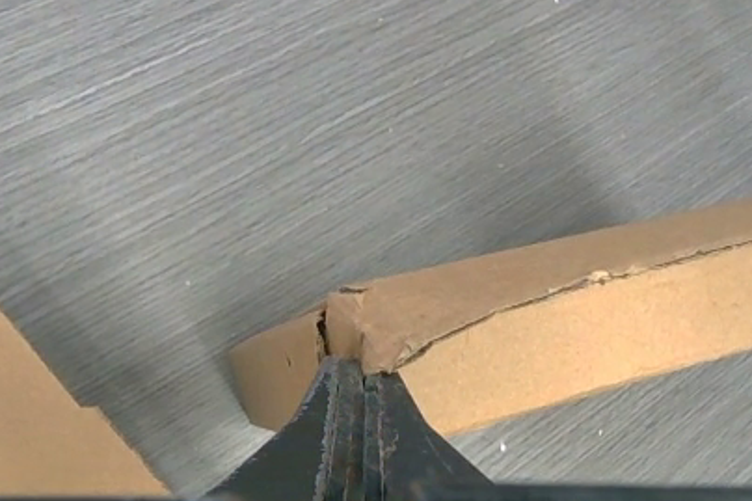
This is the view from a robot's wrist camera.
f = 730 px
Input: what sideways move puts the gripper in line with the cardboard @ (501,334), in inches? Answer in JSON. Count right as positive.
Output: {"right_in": 1.2}
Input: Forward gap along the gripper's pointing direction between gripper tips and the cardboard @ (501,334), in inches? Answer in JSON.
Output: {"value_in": 0.5}
